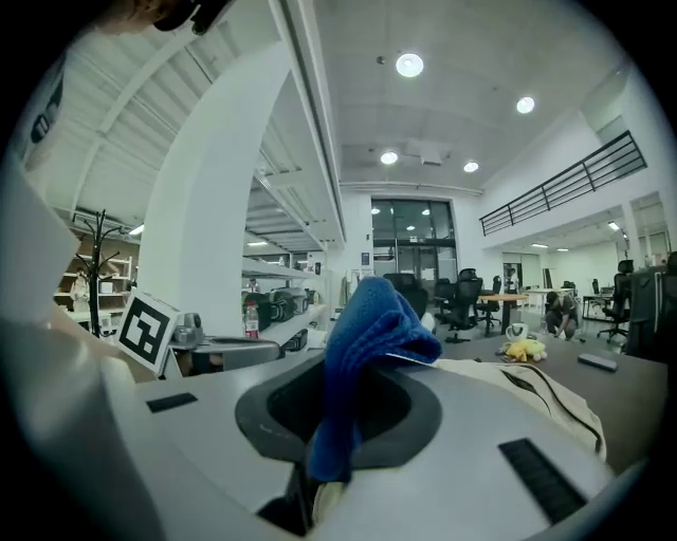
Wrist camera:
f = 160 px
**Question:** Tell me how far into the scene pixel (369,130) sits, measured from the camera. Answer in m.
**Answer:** 3.994 meters

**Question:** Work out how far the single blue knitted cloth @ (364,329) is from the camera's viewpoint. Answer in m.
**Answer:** 0.087 meters

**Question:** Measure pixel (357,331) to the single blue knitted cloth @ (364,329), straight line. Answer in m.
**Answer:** 0.004 meters

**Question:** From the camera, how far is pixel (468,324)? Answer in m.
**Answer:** 1.741 meters

